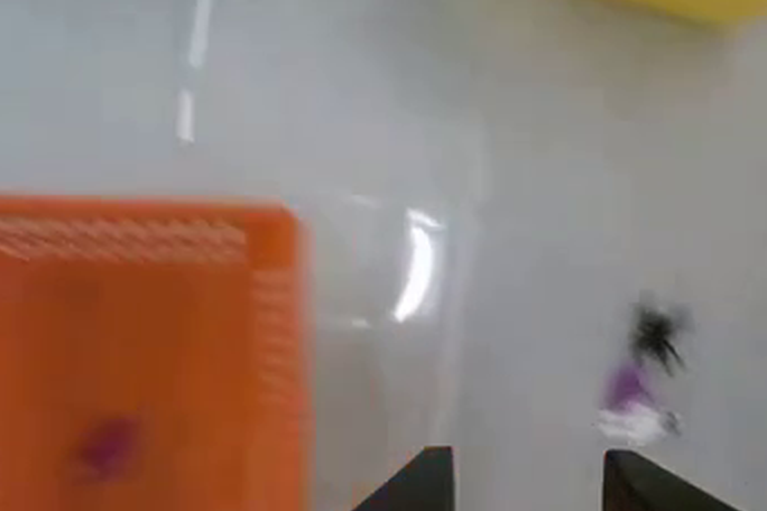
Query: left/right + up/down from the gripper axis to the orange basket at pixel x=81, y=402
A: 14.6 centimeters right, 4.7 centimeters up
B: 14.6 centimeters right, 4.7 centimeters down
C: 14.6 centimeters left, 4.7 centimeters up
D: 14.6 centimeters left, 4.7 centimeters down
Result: D: 14.6 centimeters left, 4.7 centimeters down
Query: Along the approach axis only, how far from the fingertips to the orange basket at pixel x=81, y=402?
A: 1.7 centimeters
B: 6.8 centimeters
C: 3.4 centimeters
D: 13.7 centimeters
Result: D: 13.7 centimeters
